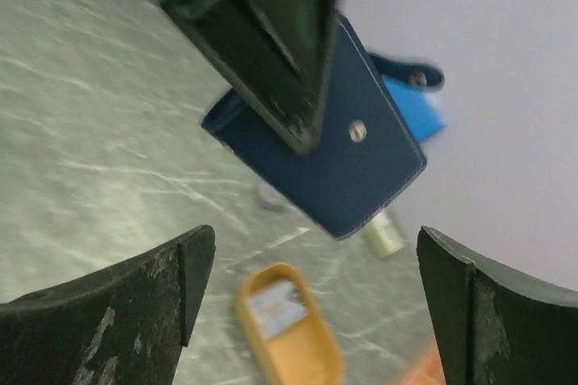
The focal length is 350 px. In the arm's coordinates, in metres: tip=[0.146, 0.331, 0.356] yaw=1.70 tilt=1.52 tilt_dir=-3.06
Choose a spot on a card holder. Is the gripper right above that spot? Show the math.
Card holder: pixel (340, 182)
Going straight down, the gripper lands at: (131, 358)
Error right in the picture ≈ 0.022 m
Error up in the picture ≈ 0.043 m
Picture right, in the arm's axes = (cos(yaw), sin(yaw)) = (cos(1.70), sin(1.70)) = (-0.129, 0.992)
Picture up, in the arm's axes = (-sin(yaw), cos(yaw)) = (-0.992, -0.129)
Move = error right × picture right + error up × picture up = 0.022 × (-0.129, 0.992) + 0.043 × (-0.992, -0.129) = (-0.045, 0.016) m
Goal = tip + move = (0.146, 0.331) + (-0.045, 0.016) = (0.101, 0.347) m
Length of the move = √((-0.045)² + 0.016²) = 0.048 m
Lined up (within 0.02 m)? 0.048 ≥ 0.02, so no
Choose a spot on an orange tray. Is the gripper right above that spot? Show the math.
Orange tray: pixel (300, 357)
Going straight down, the gripper lands at: (131, 358)
Error right in the picture ≈ 0.220 m
Error up in the picture ≈ 0.028 m
Picture right, in the arm's axes = (cos(yaw), sin(yaw)) = (cos(1.70), sin(1.70)) = (-0.129, 0.992)
Picture up, in the arm's axes = (-sin(yaw), cos(yaw)) = (-0.992, -0.129)
Move = error right × picture right + error up × picture up = 0.220 × (-0.129, 0.992) + 0.028 × (-0.992, -0.129) = (-0.056, 0.215) m
Goal = tip + move = (0.146, 0.331) + (-0.056, 0.215) = (0.090, 0.546) m
Length of the move = √((-0.056)² + 0.215²) = 0.222 m
Lined up (within 0.02 m)? 0.222 ≥ 0.02, so no
